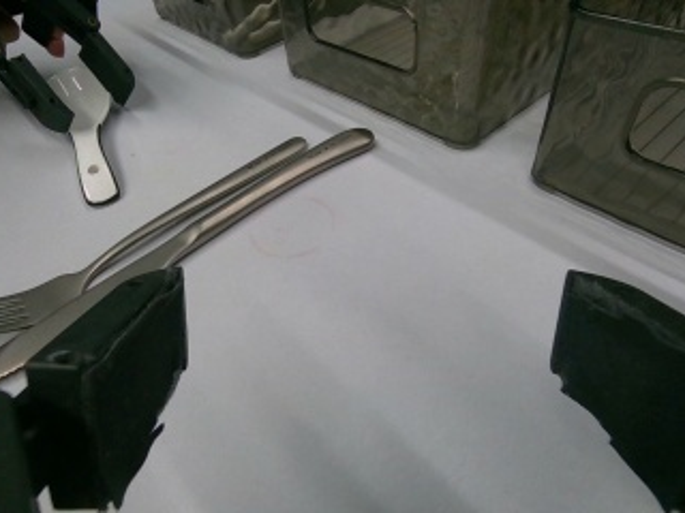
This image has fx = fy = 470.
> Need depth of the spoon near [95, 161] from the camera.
The spoon near [95, 161] is at a depth of 25.6 cm.
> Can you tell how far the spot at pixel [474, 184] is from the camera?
The photo places the spot at pixel [474, 184] at a depth of 22.1 cm.
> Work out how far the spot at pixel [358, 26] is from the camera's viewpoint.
In this image, the depth of the spot at pixel [358, 26] is roughly 34.5 cm.
